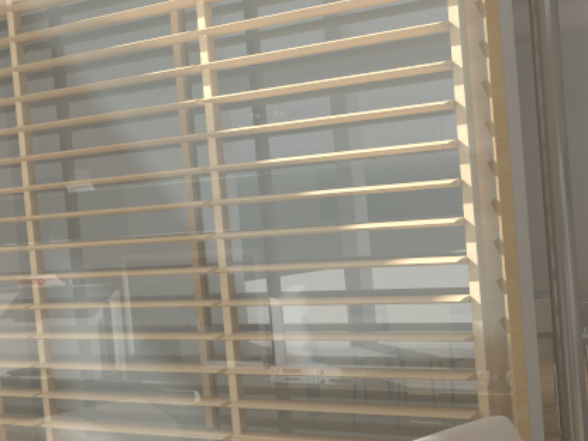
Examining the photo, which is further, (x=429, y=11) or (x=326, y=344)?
(x=429, y=11)

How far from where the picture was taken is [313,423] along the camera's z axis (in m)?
3.99

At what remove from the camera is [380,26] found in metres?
4.35

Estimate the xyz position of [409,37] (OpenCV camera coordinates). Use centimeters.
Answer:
(41, -66, 448)

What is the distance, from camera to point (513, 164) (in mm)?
4948

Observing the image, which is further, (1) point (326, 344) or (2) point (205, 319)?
(1) point (326, 344)

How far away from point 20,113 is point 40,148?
10 cm

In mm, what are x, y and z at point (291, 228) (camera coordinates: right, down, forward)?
(-6, 27, 3959)

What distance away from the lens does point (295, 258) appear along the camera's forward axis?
397 cm

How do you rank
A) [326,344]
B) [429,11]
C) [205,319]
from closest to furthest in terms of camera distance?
[205,319] < [326,344] < [429,11]

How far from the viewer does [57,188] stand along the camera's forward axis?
10.9 feet

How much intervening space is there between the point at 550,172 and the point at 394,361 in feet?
4.26

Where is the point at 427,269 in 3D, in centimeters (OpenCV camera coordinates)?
(48, 18, 449)

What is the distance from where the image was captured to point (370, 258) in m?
4.24

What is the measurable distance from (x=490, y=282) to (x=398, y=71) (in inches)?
36.8

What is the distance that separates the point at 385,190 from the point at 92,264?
1.29 m

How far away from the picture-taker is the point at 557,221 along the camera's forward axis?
16.9 feet

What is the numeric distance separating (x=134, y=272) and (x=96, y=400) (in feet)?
1.19

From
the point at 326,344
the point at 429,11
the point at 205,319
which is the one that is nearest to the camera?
the point at 205,319

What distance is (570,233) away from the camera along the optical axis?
5145mm

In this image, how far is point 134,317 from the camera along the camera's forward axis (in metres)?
3.47

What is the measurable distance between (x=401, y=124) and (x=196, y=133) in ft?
3.23
